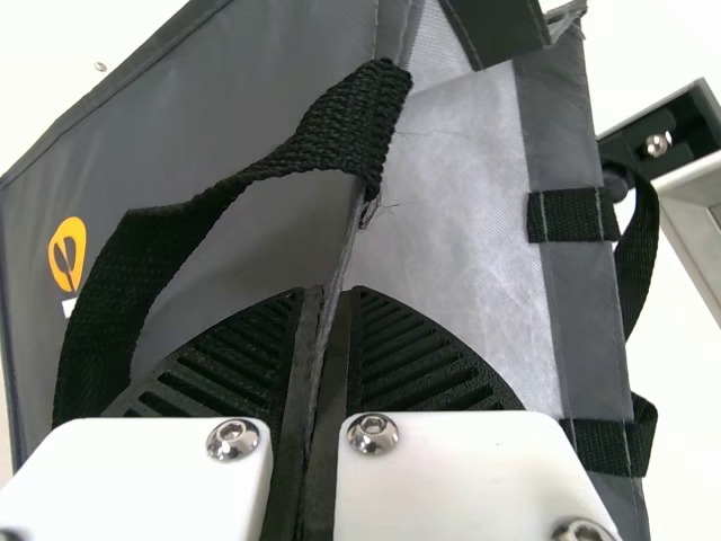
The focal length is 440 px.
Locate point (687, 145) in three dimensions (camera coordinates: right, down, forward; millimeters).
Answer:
(187, -71, 250)

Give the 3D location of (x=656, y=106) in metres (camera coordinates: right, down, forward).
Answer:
(0.174, -0.096, 0.258)

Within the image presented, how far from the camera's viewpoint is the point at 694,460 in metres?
0.390

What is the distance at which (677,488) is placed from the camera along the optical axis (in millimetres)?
386

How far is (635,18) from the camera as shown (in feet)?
1.302

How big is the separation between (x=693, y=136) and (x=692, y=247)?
0.216 metres

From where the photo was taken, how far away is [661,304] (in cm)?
46.4

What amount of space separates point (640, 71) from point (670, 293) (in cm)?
22.2

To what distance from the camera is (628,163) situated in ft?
0.871

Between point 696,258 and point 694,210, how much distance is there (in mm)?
50

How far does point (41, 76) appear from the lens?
0.526 metres

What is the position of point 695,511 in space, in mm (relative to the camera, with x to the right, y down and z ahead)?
(289, 209, 379)

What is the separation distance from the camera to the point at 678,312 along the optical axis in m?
0.456

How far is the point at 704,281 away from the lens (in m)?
0.423

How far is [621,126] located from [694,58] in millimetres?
177

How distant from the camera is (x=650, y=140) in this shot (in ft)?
0.843
